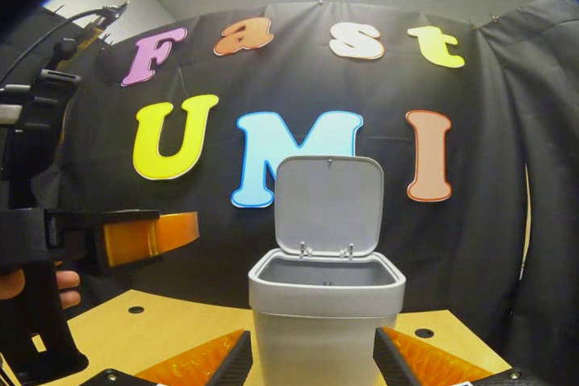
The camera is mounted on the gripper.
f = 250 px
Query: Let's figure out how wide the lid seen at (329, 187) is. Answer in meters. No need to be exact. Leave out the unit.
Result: 0.19
